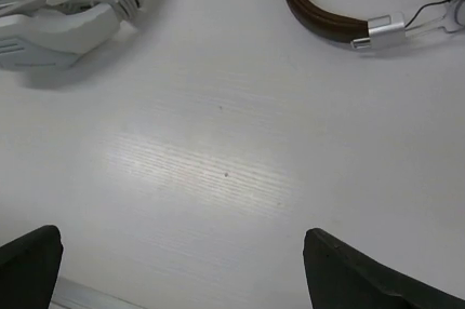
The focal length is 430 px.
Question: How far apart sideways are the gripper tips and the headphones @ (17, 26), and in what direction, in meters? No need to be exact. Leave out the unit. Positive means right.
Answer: -0.15

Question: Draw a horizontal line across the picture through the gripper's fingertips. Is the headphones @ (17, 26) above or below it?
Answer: above

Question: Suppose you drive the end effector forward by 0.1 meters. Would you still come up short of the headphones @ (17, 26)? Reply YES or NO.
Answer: YES

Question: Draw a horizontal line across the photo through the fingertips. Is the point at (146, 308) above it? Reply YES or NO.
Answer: NO

